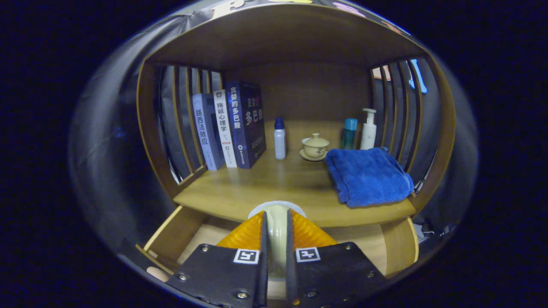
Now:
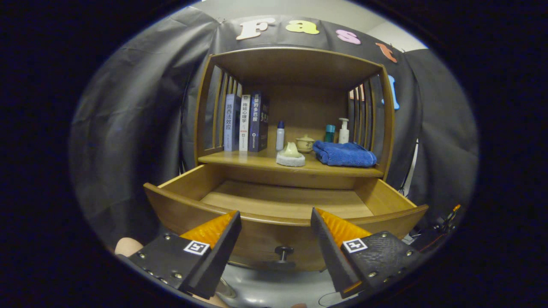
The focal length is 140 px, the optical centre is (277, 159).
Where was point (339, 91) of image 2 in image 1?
[358, 68]
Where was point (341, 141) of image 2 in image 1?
[366, 143]
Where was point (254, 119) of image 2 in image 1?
[236, 126]
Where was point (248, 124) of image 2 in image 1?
[230, 133]
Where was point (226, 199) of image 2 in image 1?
[220, 239]
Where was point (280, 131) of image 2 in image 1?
[278, 133]
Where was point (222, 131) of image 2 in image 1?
[199, 147]
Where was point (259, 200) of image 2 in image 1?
hidden
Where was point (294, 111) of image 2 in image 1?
[297, 99]
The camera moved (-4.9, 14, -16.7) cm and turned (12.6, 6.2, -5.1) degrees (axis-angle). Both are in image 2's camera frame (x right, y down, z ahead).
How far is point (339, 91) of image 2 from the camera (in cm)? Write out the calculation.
In image 1: (358, 68)
Lens distortion: too large to triangulate
Estimated depth ≈ 58.5 cm
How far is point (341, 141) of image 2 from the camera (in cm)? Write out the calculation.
In image 1: (366, 143)
Lens distortion: too large to triangulate
Estimated depth ≈ 57.0 cm
